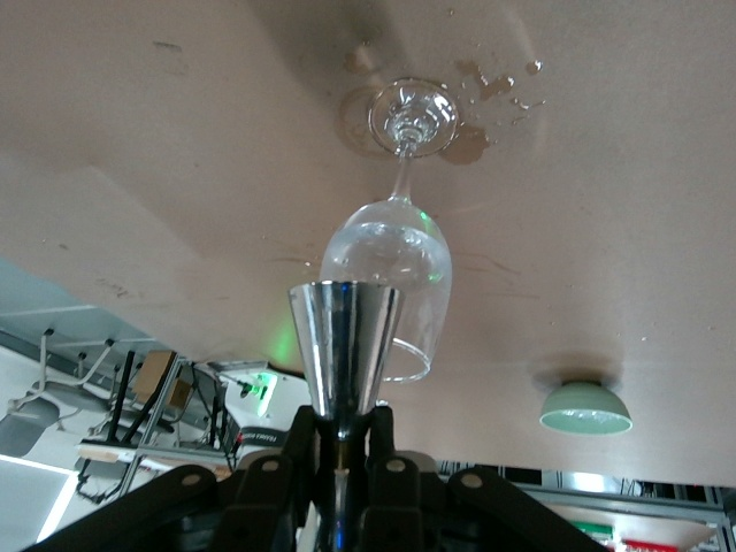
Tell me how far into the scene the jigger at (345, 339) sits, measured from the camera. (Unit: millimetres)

143 millimetres

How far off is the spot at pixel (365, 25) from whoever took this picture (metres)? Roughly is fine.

0.28 metres

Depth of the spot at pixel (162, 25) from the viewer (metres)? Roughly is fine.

0.30 metres

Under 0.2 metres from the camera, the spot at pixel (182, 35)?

no

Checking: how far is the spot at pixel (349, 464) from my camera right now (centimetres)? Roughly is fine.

14 centimetres

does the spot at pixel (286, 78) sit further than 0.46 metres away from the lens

no

